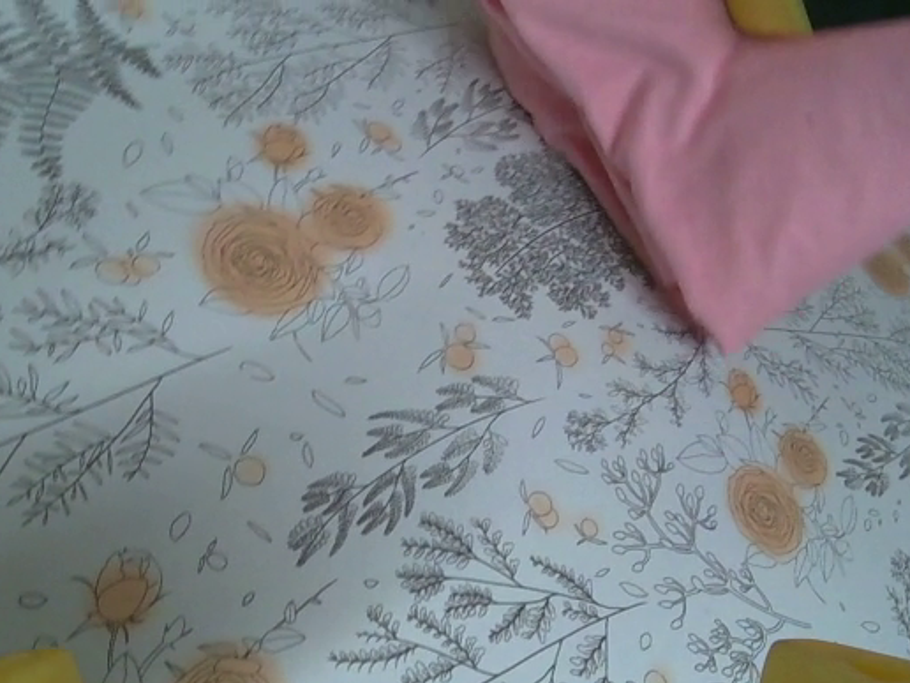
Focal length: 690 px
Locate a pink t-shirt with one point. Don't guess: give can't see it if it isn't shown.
(739,159)
